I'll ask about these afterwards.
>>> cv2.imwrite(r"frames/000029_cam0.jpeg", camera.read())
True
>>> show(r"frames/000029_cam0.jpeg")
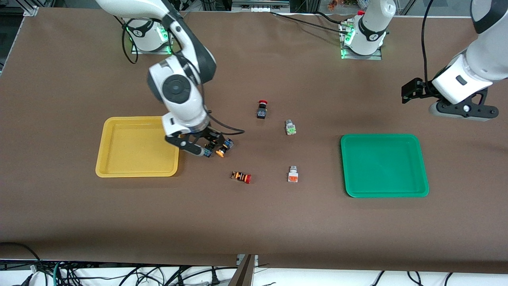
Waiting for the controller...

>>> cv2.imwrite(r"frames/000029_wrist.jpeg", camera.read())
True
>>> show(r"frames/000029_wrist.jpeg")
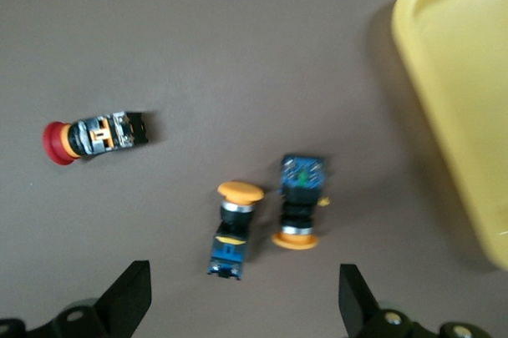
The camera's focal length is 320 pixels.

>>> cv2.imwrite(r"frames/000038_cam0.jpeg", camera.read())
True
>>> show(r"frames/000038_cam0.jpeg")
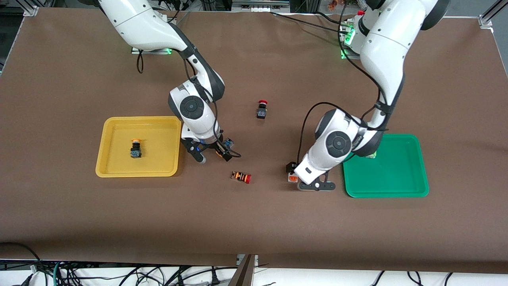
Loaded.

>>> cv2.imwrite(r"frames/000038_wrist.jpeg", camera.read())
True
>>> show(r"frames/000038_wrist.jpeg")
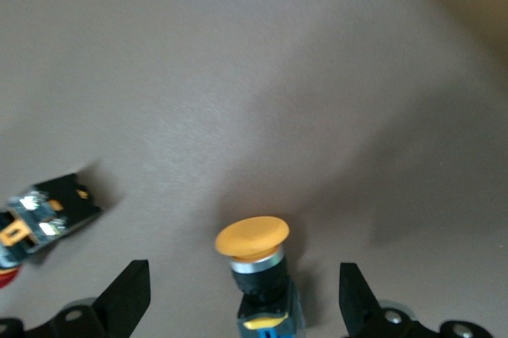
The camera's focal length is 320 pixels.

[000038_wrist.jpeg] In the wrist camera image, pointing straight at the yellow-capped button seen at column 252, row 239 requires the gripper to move up.
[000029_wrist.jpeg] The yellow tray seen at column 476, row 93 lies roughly 10 inches from the fingertips.
